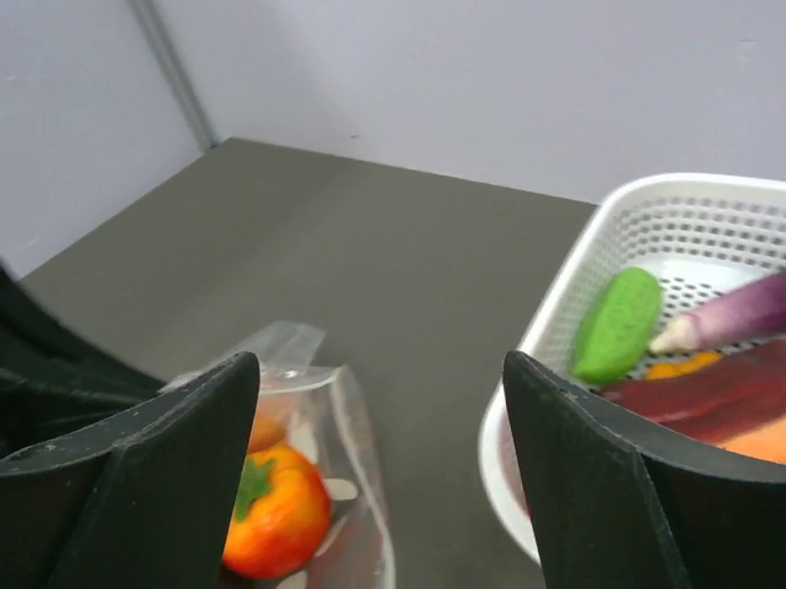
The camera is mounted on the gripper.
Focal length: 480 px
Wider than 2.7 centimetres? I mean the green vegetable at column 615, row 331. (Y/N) Y.
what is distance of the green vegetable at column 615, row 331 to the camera Approx. 35.3 centimetres.
